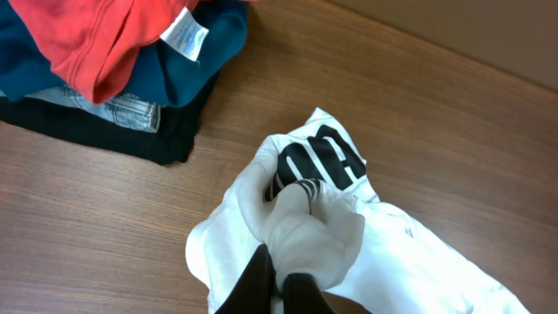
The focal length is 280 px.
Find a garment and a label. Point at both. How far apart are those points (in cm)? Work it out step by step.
Garment: at (66, 123), depth ≈ 30.5 cm
Label: at (185, 35), depth ≈ 25.7 cm
Offset in the image plane ≈ 16.4 cm
Depth offset = 30.5 − 25.7 = 4.8 cm
Distance = √(offset in the image plane² + depth offset²) = √(16.4² + 4.8²) = 17.1 cm
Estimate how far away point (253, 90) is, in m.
0.38
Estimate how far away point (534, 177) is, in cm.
46.0
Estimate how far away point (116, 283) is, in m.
0.32
